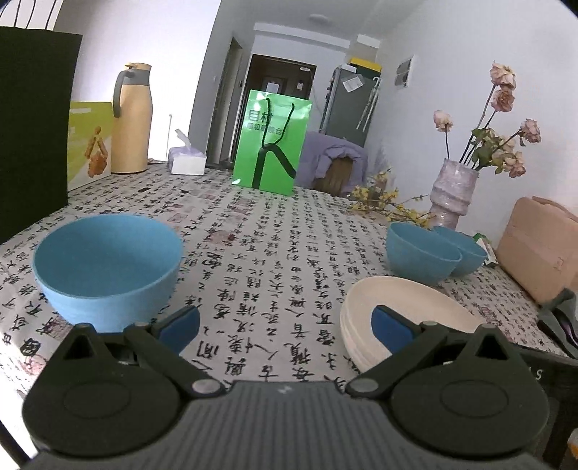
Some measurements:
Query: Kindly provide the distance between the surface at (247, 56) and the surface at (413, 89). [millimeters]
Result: 3387
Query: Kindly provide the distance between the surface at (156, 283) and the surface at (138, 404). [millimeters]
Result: 155
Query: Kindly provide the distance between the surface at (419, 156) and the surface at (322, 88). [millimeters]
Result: 3522
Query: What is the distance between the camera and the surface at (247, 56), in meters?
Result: 3.968
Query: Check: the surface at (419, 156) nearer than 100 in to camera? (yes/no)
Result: yes
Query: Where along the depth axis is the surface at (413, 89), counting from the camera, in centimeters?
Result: 188.1
